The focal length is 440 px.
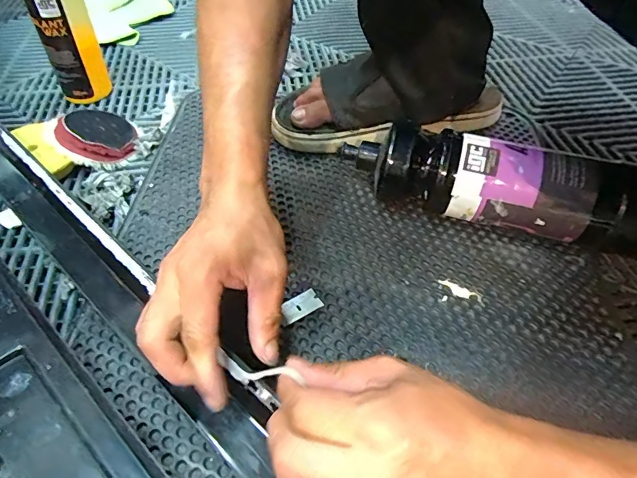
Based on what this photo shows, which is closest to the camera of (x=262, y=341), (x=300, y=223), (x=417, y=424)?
(x=417, y=424)

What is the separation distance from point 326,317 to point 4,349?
25.6cm

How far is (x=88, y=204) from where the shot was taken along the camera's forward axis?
0.440 metres

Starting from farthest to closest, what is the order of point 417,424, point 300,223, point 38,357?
point 300,223, point 38,357, point 417,424

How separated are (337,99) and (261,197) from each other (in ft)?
0.721

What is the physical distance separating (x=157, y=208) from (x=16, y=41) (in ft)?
1.546

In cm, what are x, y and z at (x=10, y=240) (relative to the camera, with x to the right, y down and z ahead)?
(-30.3, 0.1, 41.2)

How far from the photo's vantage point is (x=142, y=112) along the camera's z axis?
0.551 metres

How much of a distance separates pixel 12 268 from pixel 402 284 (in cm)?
35.7

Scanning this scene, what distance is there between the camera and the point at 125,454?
0.303 m

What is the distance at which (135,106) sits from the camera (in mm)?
561

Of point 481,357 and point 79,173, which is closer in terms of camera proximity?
point 481,357

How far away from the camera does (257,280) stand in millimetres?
297

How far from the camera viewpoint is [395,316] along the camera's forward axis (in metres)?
0.383

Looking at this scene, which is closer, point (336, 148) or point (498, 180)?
point (498, 180)

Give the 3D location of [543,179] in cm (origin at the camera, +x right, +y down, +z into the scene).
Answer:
(18.8, -5.2, 38.5)

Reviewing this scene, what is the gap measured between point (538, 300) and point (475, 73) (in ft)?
0.822

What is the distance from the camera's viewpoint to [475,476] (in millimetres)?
236

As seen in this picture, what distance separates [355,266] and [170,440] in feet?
0.671

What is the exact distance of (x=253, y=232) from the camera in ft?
0.987

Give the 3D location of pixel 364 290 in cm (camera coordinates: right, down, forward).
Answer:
(3.9, 4.3, 39.8)

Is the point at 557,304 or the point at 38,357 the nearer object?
the point at 38,357

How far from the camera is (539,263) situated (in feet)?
1.387
